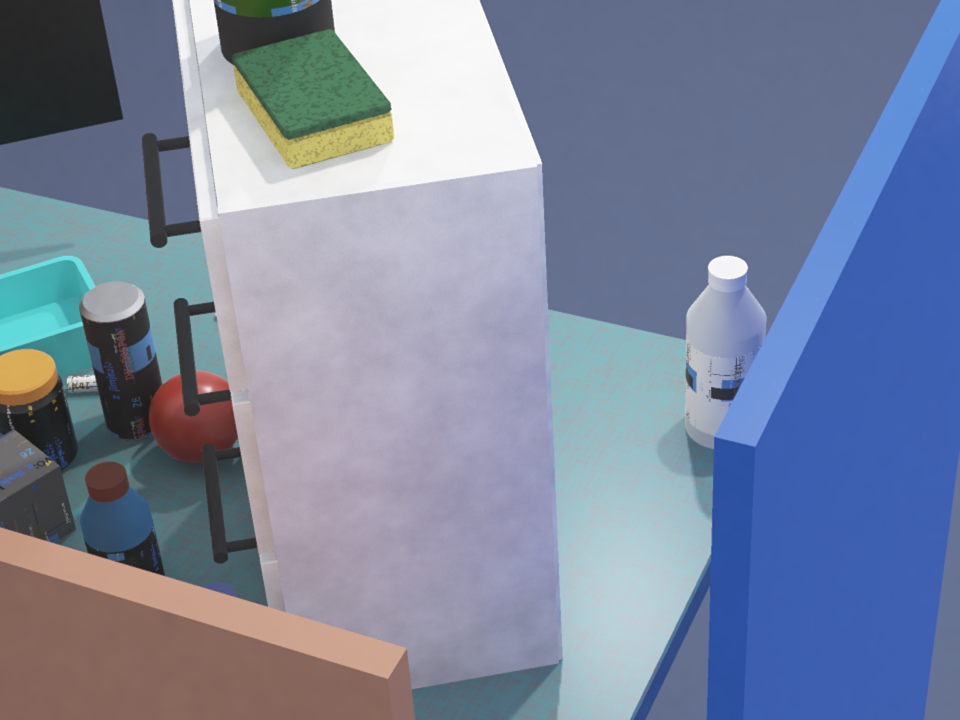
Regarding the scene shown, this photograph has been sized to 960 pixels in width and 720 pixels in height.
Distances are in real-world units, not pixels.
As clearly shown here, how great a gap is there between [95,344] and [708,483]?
19.97 inches

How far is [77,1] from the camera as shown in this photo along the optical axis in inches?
67.14

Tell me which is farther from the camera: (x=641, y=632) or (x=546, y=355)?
(x=641, y=632)

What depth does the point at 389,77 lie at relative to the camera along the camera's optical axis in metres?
1.236

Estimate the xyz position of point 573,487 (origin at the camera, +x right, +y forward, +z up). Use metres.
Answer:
(0.075, 1.562, -0.103)

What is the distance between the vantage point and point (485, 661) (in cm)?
140.1

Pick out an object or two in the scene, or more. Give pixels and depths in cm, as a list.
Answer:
- jar (36, 404): 155.8 cm
- sponge (313, 98): 116.9 cm

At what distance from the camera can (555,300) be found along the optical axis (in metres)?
3.115

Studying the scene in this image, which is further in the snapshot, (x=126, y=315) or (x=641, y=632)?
(x=126, y=315)

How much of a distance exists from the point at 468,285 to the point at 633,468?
1.406 ft

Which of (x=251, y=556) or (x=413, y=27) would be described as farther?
(x=251, y=556)

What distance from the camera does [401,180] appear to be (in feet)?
3.748

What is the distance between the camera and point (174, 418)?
156.6 centimetres

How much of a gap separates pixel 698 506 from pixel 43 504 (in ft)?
1.688

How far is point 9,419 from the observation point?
1560 millimetres

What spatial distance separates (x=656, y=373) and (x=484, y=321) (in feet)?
1.585

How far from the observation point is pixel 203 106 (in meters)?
1.237

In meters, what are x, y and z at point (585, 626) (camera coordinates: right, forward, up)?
(0.078, 1.444, -0.198)
